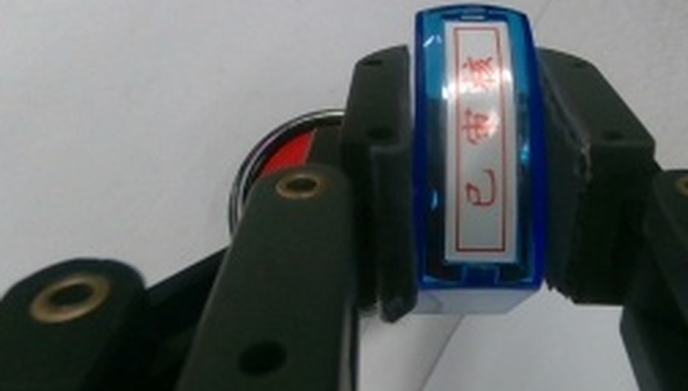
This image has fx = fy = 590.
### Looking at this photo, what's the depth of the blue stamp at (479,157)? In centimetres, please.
9.8 cm

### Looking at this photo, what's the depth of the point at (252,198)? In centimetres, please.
7.9 cm

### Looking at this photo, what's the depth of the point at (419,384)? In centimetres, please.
18.1 cm

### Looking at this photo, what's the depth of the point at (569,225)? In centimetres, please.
8.8 cm

